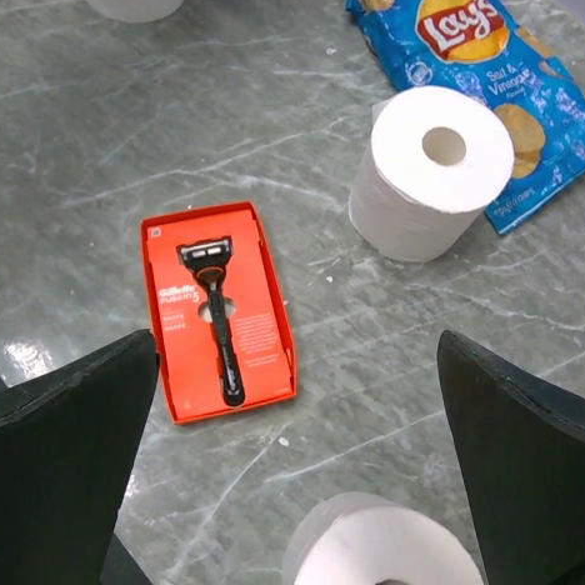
Input: Does the white roll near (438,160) appear somewhere other than right of the photo's centre?
(a) yes
(b) no
Output: (b)
Input: With the picture turned half a revolution, where would the white roll lie relative to the gripper, right or left?
(a) left
(b) right
Output: (a)
